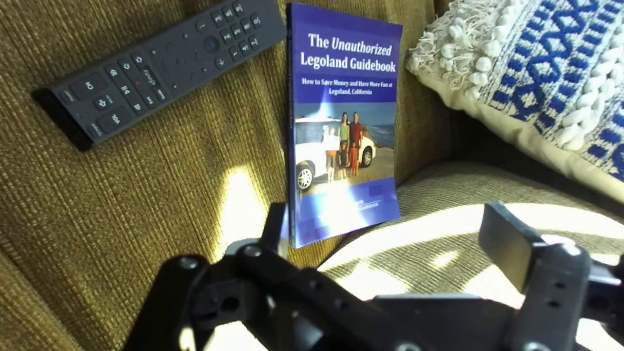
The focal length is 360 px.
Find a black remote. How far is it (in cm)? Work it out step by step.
Position in the image: (160, 73)
Opposite edges: (55, 122), (281, 16)
Span in pixels = sqrt((281 - 55)**2 + (122 - 16)**2) = 250 px
True span ~ 18.2 cm
Distance = focal length * true span / span in pixels = 360 * 18.2 / 250 = 26.2 cm
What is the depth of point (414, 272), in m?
0.354
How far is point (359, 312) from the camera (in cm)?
8.0
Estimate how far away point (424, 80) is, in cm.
46.2
